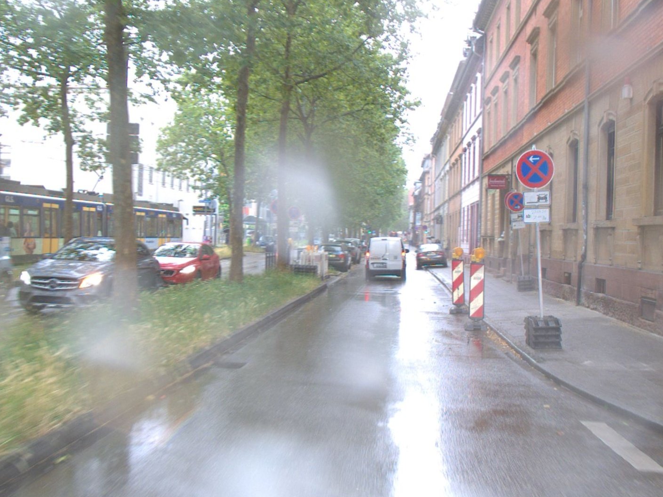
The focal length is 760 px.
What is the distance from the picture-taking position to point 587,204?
1721cm

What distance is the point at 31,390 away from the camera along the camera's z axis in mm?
5400

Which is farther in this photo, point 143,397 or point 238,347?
point 238,347

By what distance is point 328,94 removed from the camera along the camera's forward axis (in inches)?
1218

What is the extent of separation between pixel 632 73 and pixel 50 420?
7.50m

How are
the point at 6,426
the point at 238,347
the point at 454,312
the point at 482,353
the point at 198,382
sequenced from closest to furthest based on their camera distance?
the point at 6,426
the point at 198,382
the point at 238,347
the point at 482,353
the point at 454,312

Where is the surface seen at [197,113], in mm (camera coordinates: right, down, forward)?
(-9238, -8847, 51746)

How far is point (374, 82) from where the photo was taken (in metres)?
29.1

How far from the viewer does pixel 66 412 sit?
19.5 feet

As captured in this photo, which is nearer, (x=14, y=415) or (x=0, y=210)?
(x=14, y=415)

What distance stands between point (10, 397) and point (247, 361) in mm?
5182

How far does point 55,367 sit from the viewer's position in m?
6.57

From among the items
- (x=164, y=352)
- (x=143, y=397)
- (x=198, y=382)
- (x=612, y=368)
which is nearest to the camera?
(x=143, y=397)

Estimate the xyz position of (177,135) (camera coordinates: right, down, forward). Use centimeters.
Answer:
(-1069, -754, 5238)

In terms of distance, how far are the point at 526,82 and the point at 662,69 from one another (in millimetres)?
18139

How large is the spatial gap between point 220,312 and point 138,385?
4685 mm

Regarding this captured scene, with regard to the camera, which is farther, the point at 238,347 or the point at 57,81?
the point at 57,81

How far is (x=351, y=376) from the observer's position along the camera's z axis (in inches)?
353

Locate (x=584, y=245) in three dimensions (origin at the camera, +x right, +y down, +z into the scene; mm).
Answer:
(5942, -54, 18030)

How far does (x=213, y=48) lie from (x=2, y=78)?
59.2 ft

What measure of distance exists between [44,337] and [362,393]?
14.9 ft

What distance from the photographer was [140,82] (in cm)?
3015

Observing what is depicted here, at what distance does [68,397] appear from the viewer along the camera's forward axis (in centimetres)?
614
